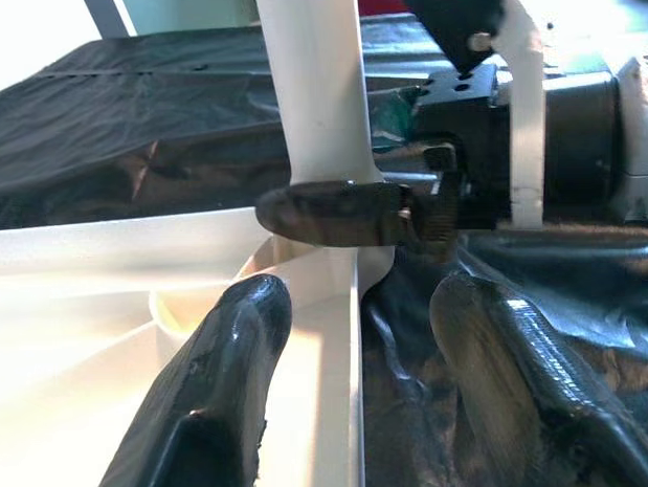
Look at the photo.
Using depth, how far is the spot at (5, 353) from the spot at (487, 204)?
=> 18.7 centimetres
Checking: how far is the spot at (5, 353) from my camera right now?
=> 16.6 centimetres
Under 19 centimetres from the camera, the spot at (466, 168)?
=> yes
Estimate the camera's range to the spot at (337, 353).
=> 15.3 centimetres
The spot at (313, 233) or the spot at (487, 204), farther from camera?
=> the spot at (313, 233)
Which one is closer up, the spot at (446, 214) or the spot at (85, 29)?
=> the spot at (446, 214)
